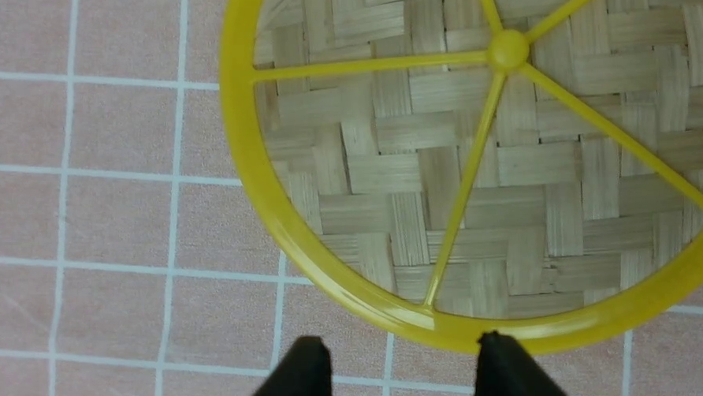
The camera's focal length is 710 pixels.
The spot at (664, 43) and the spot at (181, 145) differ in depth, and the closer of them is the spot at (664, 43).
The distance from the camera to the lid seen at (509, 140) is 10.7 inches.
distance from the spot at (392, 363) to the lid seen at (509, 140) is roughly 4.0 inches
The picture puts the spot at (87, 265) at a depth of 12.1 inches.
